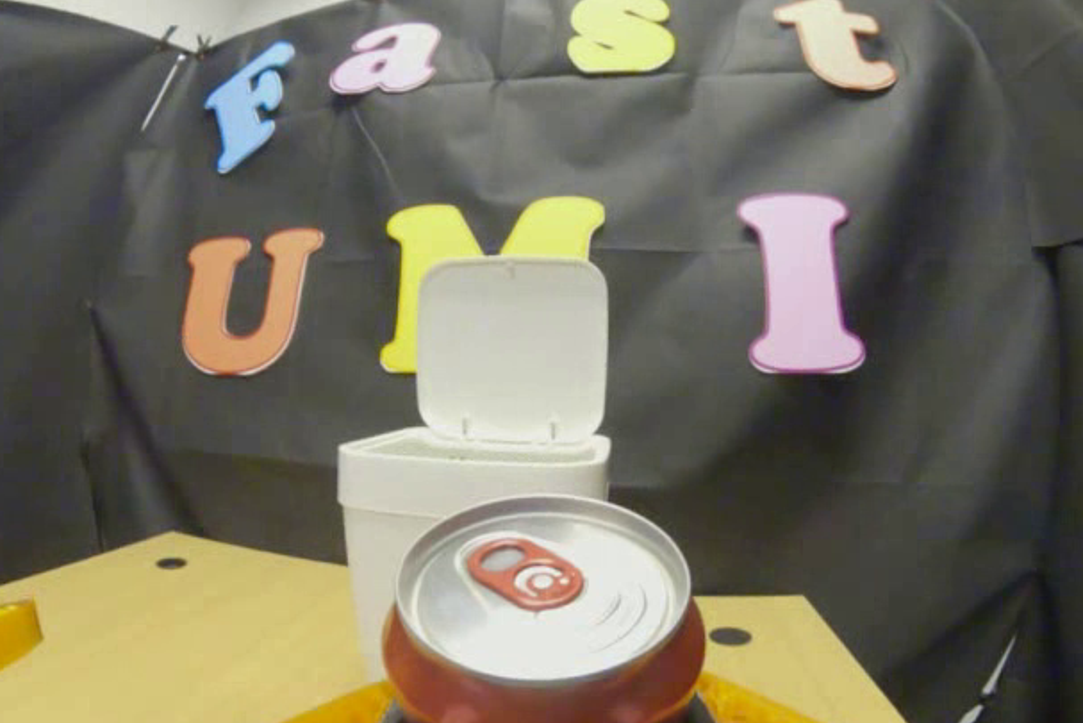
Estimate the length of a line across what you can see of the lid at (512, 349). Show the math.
Physical size ≈ 19.0 cm
Endpoints: (416, 349), (605, 349)
Apparent size = 605 − 416 = 189 px
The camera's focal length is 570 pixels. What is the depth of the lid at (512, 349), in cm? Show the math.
Distance = focal length × physical size / apparent size = 570 × 19.0 / 189 = 57.3 cm
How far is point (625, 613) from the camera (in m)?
0.103
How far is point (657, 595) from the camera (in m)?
0.106
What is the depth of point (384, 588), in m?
0.411
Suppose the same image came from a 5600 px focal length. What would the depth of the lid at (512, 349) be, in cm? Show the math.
Distance = focal length × physical size / apparent size = 5600 × 19.0 / 189 = 563.0 cm
